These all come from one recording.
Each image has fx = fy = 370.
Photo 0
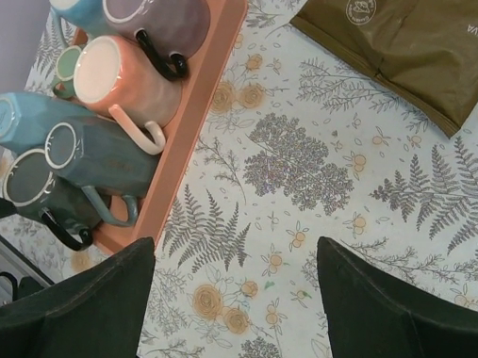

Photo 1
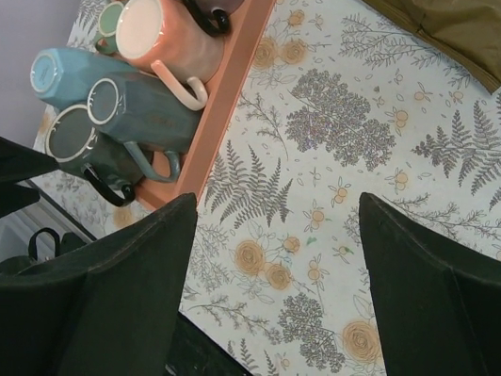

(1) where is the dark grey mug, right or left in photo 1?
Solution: left
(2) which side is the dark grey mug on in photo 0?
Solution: left
